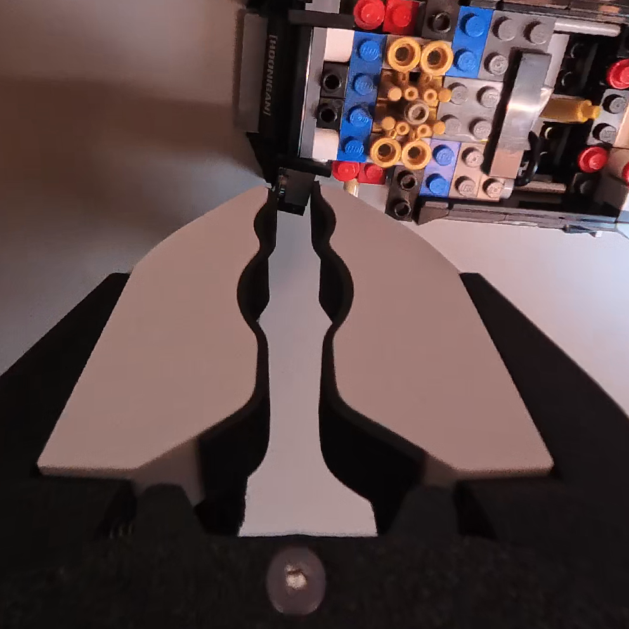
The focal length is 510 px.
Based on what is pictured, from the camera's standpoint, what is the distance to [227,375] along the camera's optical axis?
0.078 meters

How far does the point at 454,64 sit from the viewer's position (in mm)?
120

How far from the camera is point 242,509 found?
0.786 ft

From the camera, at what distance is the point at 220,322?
0.281ft

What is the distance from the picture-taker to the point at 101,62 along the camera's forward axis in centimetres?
13.1

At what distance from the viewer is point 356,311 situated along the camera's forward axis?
8.8 cm

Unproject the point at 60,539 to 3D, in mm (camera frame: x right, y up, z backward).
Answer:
(-28, -24, -61)

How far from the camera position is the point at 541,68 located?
11.9 centimetres

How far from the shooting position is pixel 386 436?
7.1 cm

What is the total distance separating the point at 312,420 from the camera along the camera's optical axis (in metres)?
0.215
